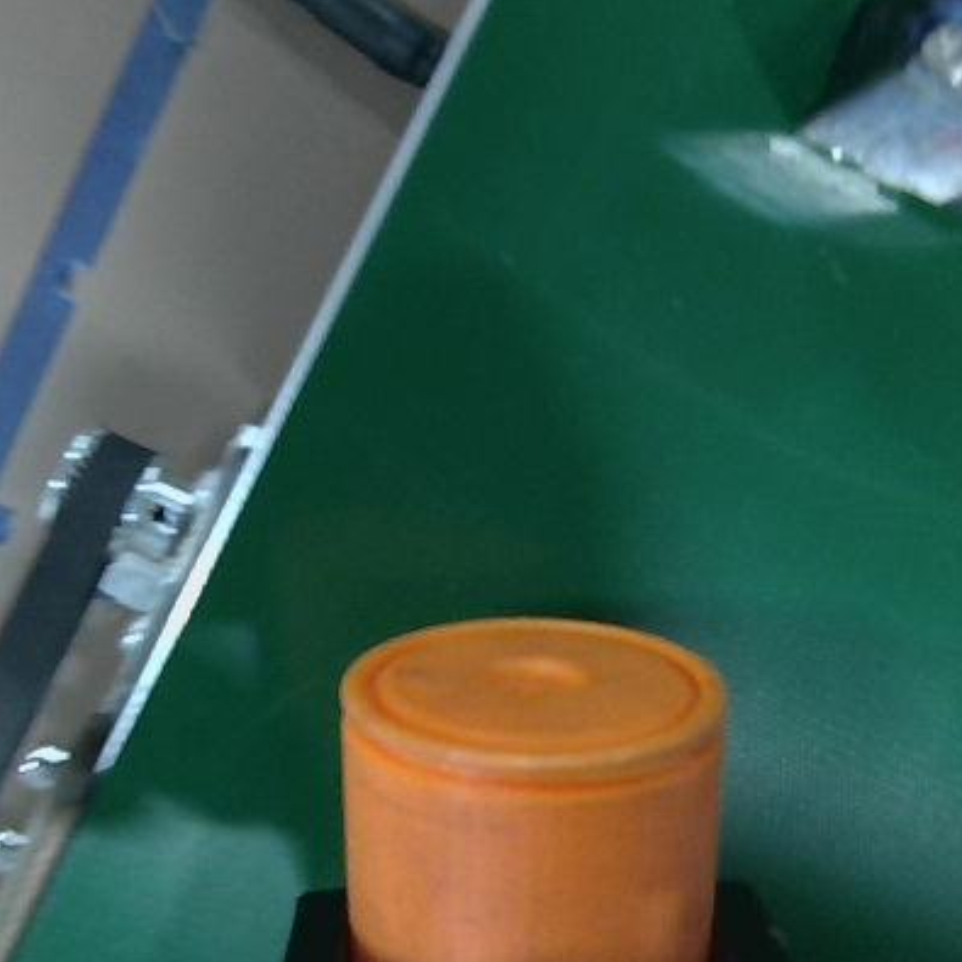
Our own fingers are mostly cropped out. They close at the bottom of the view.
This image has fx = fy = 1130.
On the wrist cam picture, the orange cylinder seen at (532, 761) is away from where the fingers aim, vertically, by 38 mm up.
